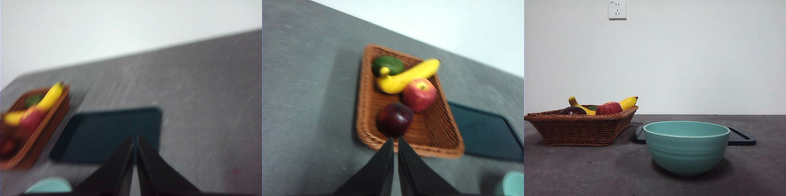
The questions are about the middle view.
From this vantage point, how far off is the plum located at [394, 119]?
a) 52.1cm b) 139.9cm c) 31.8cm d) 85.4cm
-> c
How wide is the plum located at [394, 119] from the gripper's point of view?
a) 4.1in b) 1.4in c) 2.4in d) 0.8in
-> c
